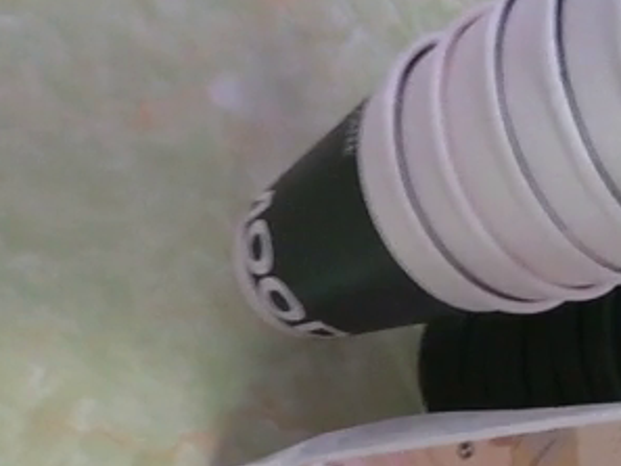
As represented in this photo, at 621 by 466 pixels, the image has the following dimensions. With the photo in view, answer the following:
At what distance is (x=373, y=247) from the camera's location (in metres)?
0.250

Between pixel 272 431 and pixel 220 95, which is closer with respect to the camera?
pixel 272 431

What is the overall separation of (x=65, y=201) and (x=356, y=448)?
0.456ft

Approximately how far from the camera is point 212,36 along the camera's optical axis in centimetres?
34.6

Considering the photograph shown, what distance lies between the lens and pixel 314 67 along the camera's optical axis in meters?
0.374

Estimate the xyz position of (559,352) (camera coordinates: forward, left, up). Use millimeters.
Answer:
(294, -89, -43)

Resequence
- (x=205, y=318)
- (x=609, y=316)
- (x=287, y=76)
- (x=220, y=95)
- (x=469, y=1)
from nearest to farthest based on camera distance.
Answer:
(x=609, y=316) → (x=205, y=318) → (x=220, y=95) → (x=287, y=76) → (x=469, y=1)

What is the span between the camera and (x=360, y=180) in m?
0.247

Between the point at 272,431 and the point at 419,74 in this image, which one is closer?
the point at 419,74

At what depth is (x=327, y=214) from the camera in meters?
0.265

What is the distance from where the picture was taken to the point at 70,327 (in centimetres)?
27.3

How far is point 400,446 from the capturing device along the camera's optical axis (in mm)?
198

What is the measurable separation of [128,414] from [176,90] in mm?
129

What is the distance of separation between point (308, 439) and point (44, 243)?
12.3 cm

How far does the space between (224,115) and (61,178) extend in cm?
7.7

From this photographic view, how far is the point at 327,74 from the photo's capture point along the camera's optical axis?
1.238 feet

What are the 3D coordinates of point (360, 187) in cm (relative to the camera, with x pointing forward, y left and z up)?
(24.9, -1.5, 1.3)

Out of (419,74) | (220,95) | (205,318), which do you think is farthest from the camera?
(220,95)

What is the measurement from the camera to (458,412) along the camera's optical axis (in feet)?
1.079

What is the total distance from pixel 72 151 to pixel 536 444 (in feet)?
0.648

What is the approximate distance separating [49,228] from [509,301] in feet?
0.504

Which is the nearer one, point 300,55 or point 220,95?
point 220,95

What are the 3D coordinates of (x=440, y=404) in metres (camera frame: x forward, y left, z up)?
(0.343, -0.055, -0.072)
